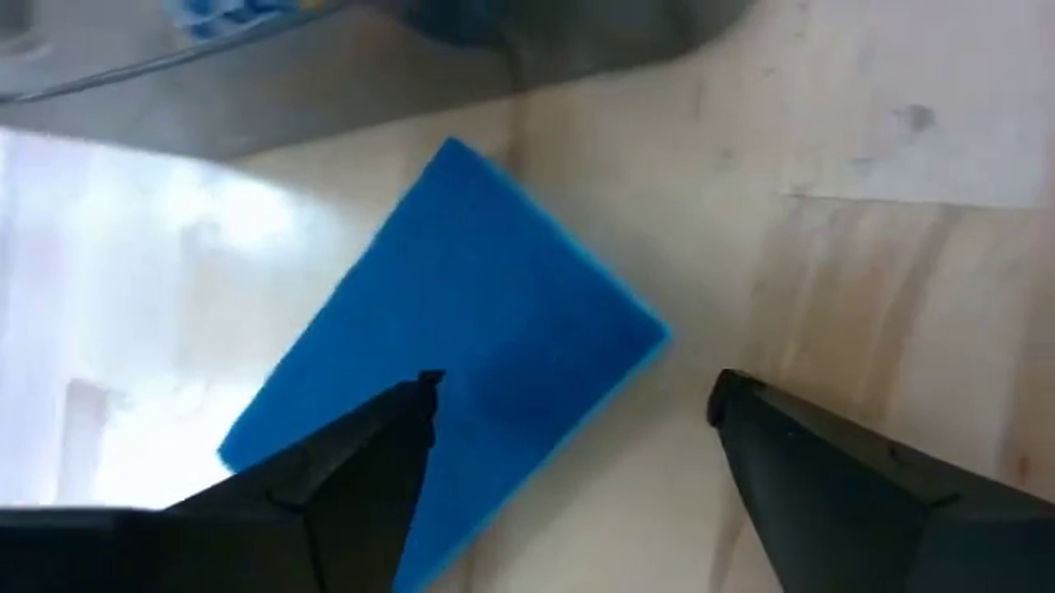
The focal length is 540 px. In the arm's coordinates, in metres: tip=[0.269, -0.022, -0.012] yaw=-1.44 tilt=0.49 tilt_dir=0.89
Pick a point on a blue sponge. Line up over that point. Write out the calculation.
Blue sponge: pixel (478, 345)
Where the gripper would land: (581, 395)
Error right in the picture ≈ -0.018 m
Error up in the picture ≈ 0.010 m
Picture right, in the arm's axes = (cos(yaw), sin(yaw)) = (cos(-1.44), sin(-1.44)) = (0.130, -0.991)
Picture up, in the arm's axes = (-sin(yaw), cos(yaw)) = (0.991, 0.130)
Move = error right * picture right + error up * picture up = -0.018 * (0.130, -0.991) + 0.010 * (0.991, 0.130) = (0.008, 0.019) m
Target = tip + move = (0.269, -0.022) + (0.008, 0.019) = (0.277, -0.003) m
Distance to move = sqrt(0.008^2 + 0.019^2) = 0.021 m
Lined up before moving (within 0.02 m)? 0.021 >= 0.02, so no
